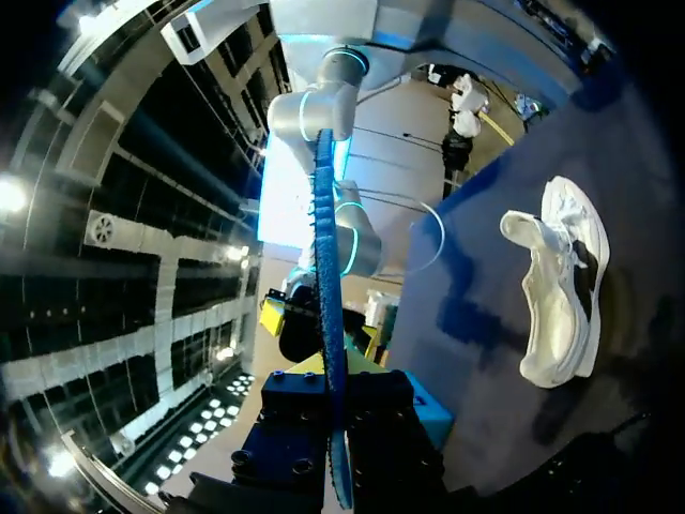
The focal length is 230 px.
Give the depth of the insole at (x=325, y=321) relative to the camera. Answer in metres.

0.076 m.

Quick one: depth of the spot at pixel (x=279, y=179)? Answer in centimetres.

169.1 cm.

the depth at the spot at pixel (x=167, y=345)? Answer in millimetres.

3517 mm.

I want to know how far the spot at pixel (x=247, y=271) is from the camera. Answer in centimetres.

613.1 cm.

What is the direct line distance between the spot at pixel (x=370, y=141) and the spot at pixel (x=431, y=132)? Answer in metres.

0.759 m.

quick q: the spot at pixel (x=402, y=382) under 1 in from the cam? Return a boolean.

False

